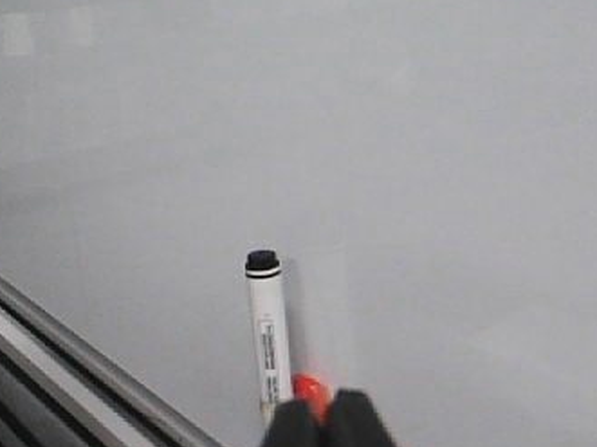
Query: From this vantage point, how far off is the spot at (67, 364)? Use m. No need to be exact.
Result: 0.67 m
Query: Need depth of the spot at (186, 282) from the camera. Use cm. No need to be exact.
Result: 47 cm
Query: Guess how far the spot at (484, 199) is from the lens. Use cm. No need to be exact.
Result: 30 cm
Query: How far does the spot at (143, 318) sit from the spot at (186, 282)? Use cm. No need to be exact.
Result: 7 cm
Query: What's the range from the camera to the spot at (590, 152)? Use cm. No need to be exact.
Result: 26 cm
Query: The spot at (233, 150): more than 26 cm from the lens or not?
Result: yes
